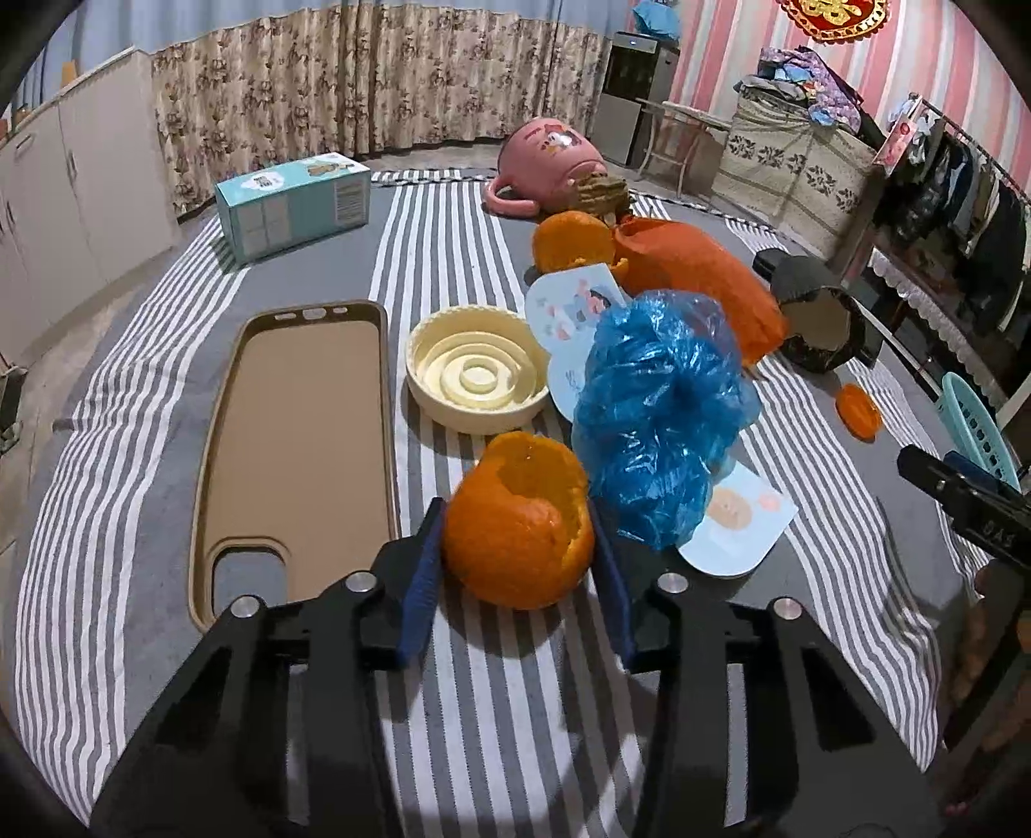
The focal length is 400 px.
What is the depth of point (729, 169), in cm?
165.7
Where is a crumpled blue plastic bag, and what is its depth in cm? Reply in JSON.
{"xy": [658, 413], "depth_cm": 12.3}
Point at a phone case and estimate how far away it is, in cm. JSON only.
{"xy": [303, 445], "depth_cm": 13.3}
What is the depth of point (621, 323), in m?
0.135
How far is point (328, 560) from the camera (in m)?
0.109
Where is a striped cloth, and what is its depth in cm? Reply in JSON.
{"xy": [516, 710], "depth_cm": 9.0}
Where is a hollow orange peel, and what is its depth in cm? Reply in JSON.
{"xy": [519, 529], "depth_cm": 9.3}
